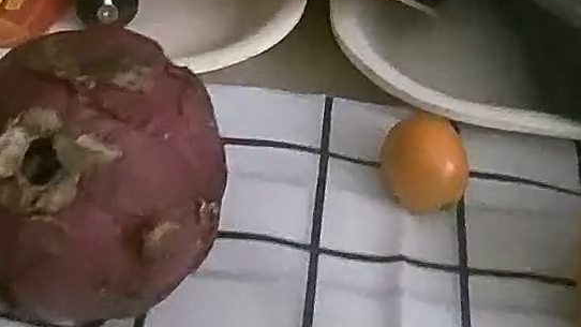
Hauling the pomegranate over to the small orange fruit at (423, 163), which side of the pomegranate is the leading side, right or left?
Right

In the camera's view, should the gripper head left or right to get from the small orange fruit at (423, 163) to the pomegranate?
Left

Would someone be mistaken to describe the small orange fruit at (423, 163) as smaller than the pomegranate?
No

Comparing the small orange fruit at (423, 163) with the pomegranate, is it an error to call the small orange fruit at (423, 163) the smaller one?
No

